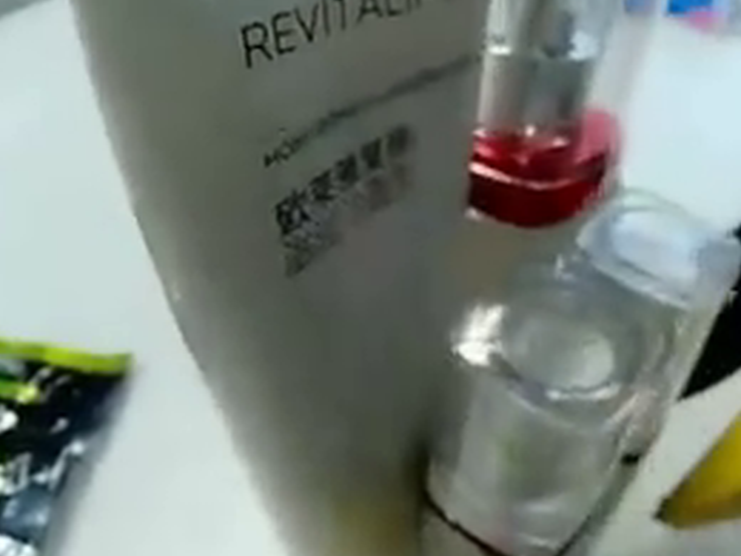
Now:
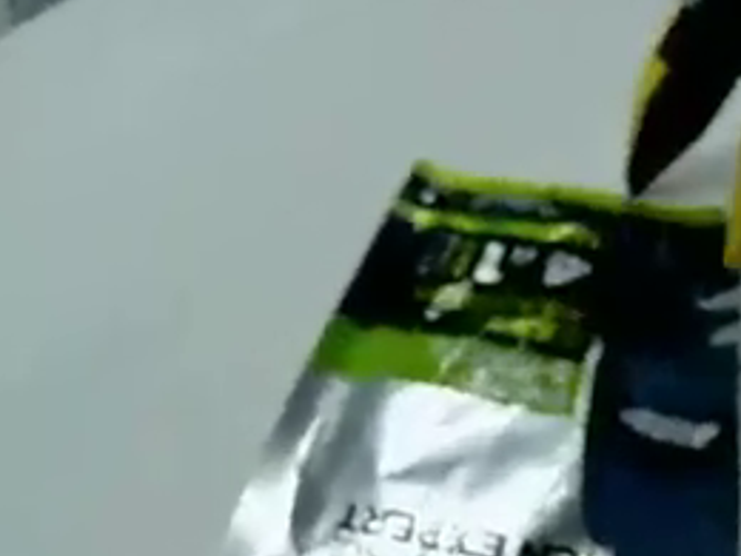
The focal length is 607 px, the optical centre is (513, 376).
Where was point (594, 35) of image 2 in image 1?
hidden
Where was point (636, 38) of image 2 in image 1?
hidden
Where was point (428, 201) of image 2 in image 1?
out of view
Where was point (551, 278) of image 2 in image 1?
out of view
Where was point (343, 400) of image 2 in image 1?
out of view
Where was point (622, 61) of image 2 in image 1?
hidden
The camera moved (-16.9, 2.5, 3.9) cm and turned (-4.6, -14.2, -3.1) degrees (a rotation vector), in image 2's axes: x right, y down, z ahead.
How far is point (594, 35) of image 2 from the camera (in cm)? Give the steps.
Match in image 1: hidden, so can't triangulate
Depth ~ 29.5 cm
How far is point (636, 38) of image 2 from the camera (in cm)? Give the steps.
Match in image 1: hidden, so can't triangulate
Depth ~ 29.3 cm
